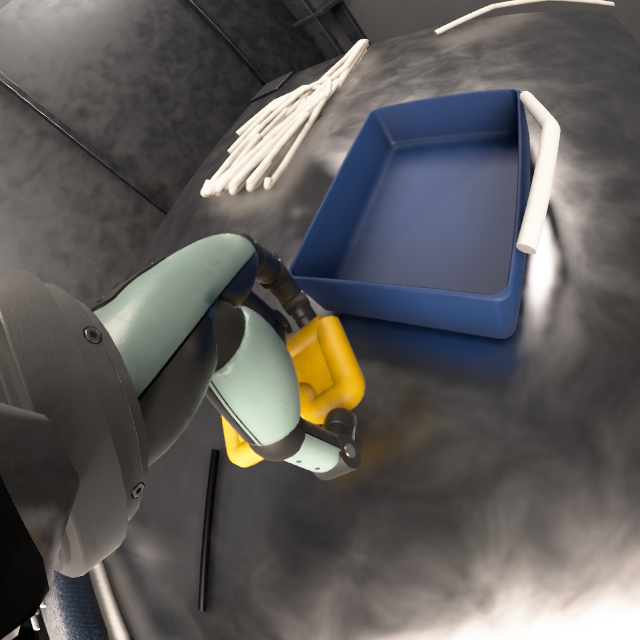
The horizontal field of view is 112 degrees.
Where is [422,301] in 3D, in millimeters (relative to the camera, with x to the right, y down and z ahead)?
(60, -11, 184)

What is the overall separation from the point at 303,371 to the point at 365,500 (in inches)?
3.83

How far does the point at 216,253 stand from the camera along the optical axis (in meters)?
0.102

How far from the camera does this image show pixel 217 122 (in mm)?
1063

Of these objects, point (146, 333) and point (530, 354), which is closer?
point (146, 333)

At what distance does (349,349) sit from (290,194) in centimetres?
30.0

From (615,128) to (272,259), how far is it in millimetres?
346

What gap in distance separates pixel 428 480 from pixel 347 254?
19.8cm

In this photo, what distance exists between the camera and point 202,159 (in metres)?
1.055

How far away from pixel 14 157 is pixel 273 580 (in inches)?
44.28

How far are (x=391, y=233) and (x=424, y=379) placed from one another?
5.21 inches

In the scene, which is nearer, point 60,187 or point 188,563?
point 188,563

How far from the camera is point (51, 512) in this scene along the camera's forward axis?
0.047ft

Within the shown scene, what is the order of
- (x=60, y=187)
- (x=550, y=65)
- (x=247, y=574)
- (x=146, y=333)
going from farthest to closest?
(x=60, y=187) > (x=550, y=65) > (x=247, y=574) > (x=146, y=333)

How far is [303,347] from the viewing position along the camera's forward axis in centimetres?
18.7

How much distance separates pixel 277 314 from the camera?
0.175m

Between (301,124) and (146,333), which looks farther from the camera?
(301,124)

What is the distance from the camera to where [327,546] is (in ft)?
0.611

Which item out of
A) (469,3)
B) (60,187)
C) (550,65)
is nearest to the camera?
(550,65)

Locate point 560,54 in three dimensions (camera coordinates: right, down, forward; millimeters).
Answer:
(333, -367, 257)

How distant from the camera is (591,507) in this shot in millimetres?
114

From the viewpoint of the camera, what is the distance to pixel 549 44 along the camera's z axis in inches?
10.85

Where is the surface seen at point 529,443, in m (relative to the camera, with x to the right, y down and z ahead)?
(0.120, 0.071, 0.152)
